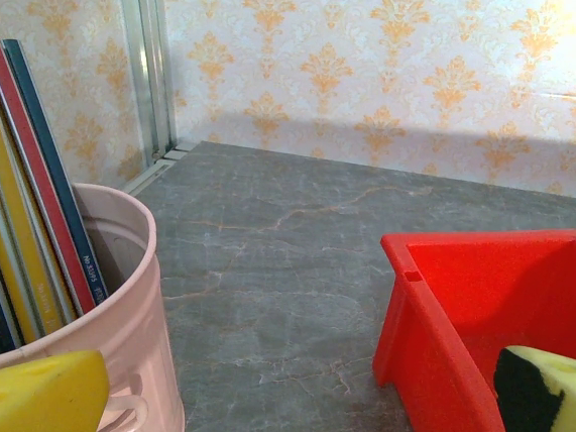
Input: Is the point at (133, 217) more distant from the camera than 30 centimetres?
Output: No.
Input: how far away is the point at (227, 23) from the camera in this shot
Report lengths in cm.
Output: It's 46.3 centimetres away.
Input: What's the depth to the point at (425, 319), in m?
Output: The point at (425, 319) sits about 0.162 metres away.
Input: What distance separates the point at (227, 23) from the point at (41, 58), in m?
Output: Around 0.203 metres.
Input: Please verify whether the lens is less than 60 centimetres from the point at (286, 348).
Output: Yes.
